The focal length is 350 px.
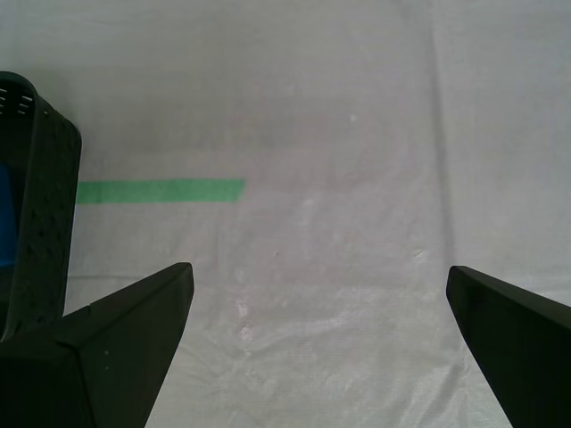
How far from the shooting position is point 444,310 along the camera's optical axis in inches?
12.01

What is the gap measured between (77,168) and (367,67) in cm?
29.7

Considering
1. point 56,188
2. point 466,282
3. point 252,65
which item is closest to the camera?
point 466,282

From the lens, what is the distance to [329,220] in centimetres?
31.9

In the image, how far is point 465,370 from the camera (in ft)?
0.970

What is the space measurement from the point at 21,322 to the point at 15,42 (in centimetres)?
28.5

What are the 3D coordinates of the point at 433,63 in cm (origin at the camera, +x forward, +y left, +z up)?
(34.2, -14.2, 15.2)

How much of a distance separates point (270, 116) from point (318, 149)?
57mm

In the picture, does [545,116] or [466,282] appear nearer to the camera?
[466,282]

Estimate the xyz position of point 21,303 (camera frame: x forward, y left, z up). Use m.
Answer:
(0.260, 0.204, -0.067)

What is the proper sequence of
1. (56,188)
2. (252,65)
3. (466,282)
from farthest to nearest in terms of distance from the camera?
(252,65)
(56,188)
(466,282)

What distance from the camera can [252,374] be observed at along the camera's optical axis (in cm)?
29.6

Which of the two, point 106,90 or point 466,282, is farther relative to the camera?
point 106,90

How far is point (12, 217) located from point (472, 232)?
1.392 feet

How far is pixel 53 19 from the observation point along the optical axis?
1.166ft

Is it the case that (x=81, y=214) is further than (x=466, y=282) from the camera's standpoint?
Yes

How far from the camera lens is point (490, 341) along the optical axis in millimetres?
87

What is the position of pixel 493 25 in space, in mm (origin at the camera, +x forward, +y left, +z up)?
(348, -206, 194)

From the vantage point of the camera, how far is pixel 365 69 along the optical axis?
0.342 m

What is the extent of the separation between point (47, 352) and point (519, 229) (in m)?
0.360

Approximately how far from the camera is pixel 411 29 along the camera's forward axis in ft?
1.142

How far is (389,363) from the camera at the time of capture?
298mm

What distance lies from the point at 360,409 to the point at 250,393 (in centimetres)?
9.5
